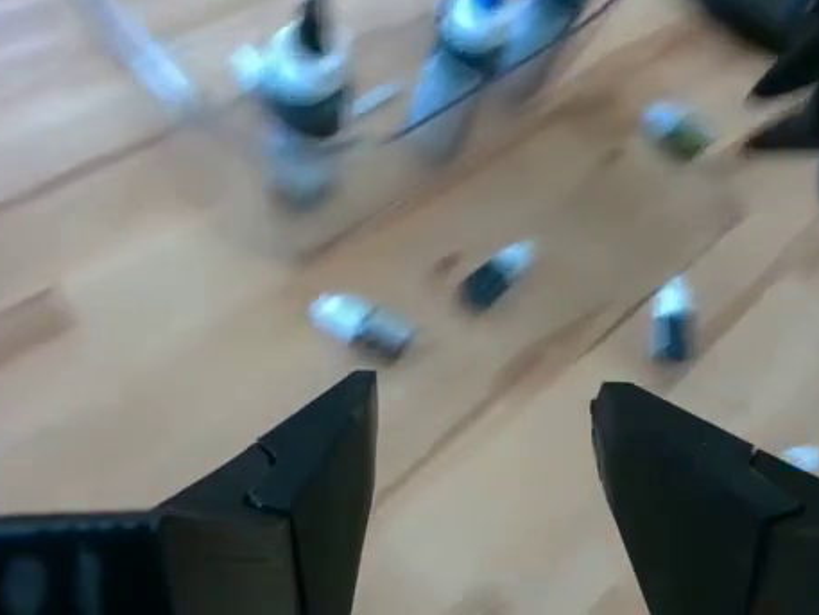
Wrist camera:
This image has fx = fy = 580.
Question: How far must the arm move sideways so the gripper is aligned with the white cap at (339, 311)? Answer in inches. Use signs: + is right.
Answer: -2

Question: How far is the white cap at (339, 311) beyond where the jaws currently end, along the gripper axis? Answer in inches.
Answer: 6

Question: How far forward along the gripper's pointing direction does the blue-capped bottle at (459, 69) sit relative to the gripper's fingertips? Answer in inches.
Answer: 8

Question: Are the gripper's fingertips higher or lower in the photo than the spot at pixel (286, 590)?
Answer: higher

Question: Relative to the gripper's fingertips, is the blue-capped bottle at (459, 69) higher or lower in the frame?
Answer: higher

